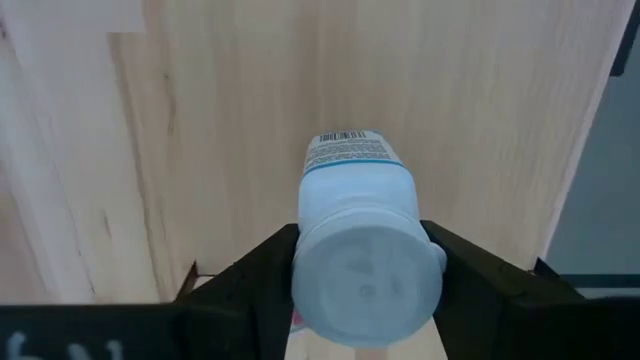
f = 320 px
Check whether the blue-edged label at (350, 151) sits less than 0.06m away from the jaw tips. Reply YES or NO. YES
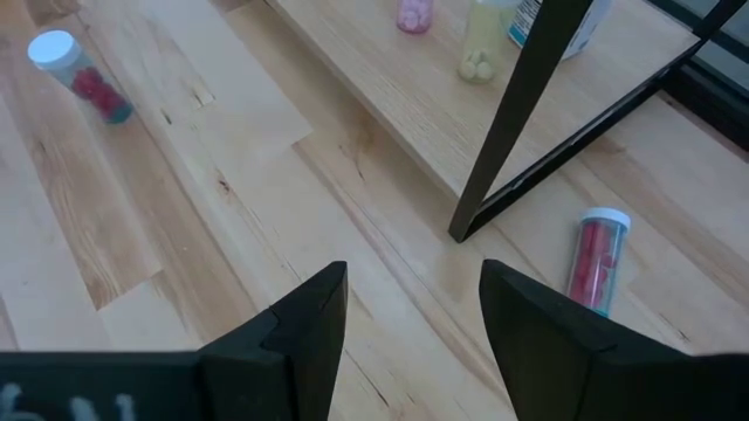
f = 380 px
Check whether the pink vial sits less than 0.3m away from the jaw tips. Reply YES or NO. YES
